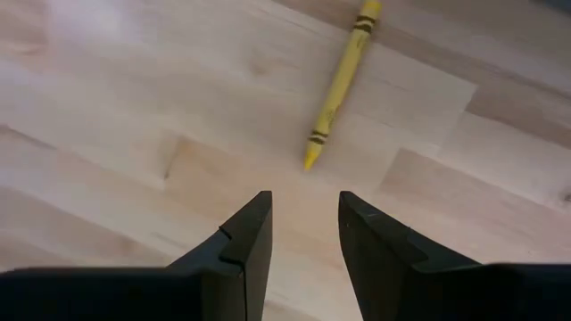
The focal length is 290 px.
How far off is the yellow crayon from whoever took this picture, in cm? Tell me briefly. 14.3 centimeters, roughly.
